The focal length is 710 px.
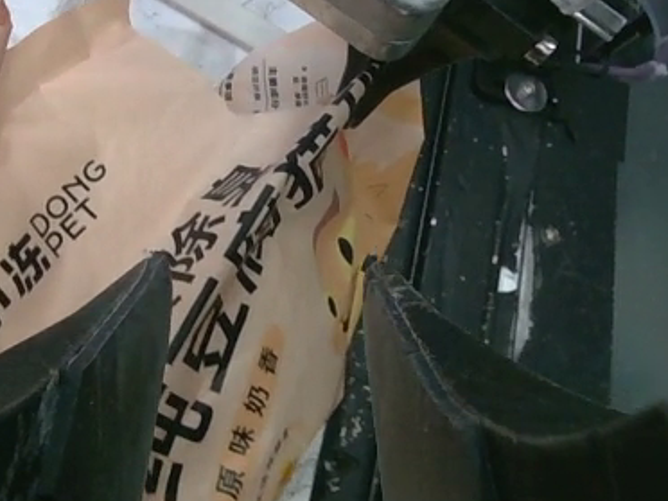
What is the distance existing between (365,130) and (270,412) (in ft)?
0.425

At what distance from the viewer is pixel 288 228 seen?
22.7 cm

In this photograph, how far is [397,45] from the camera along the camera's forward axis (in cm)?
12.4

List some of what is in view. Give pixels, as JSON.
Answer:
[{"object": "bag", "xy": [42, 255]}]

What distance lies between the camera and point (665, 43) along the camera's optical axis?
1.717 feet

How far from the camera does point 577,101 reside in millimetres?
481

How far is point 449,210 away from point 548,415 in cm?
35.8

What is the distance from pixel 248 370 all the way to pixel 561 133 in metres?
0.332

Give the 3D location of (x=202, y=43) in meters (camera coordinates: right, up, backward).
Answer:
(-0.079, 0.124, -0.410)

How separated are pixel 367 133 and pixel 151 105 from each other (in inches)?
3.90

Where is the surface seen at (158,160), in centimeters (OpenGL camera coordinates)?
(-5.6, 2.9, -22.2)

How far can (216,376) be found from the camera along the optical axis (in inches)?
7.96

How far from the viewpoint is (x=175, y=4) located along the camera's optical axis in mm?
412

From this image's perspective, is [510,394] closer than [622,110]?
Yes

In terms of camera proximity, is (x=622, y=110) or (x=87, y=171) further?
(x=622, y=110)

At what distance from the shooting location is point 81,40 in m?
0.222

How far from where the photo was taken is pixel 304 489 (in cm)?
35.2

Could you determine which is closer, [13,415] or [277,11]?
[13,415]
